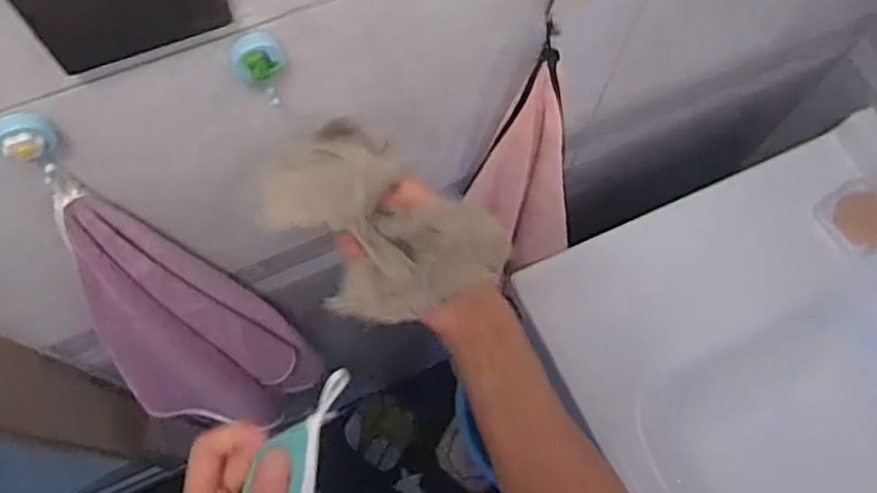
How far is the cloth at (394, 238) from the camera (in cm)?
45.3
